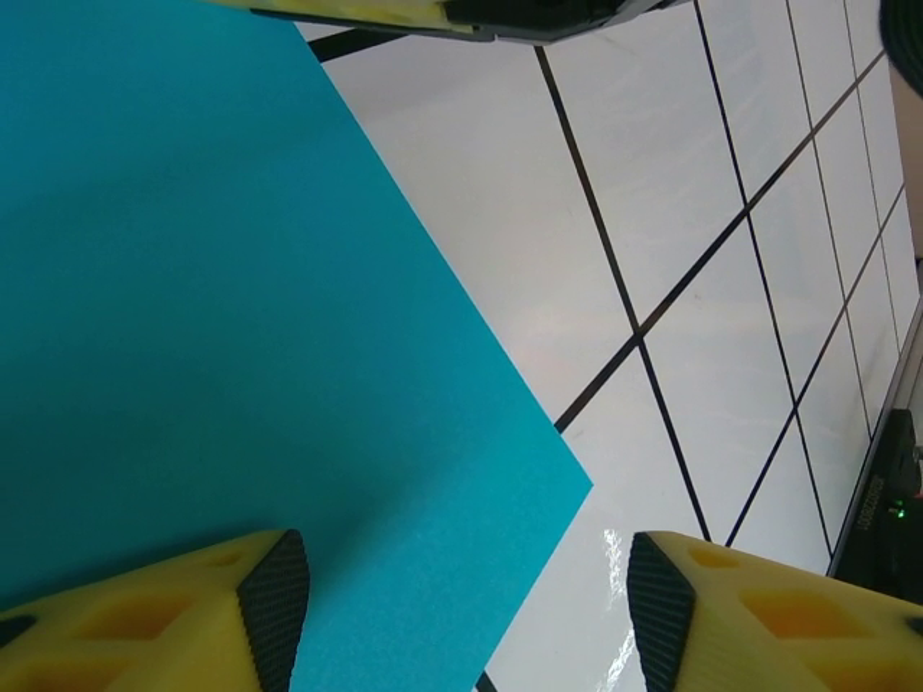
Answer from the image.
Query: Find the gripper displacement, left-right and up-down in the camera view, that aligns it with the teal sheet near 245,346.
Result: 37 mm to the left, 31 mm up
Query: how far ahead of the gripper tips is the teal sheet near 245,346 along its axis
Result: about 16 mm
